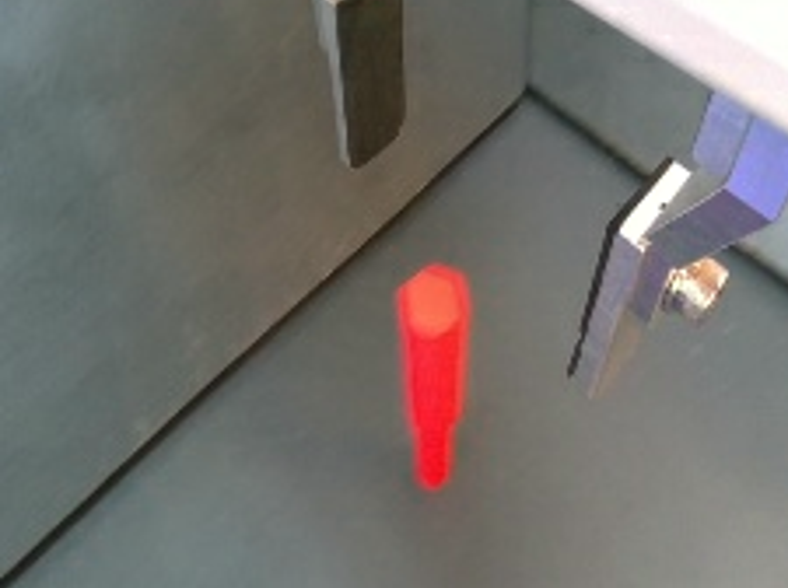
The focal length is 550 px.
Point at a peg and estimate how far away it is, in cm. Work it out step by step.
Location: (429, 369)
Endpoints: (404, 376), (464, 376)
Apparent size = 464 − 404 = 60 px
True size ≈ 2.2 cm
Distance from the camera = focal length × true size / apparent size = 550 × 2.2 / 60 = 20.2 cm
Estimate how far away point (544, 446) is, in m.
0.273
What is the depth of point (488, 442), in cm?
27.4
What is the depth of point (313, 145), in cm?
30.1
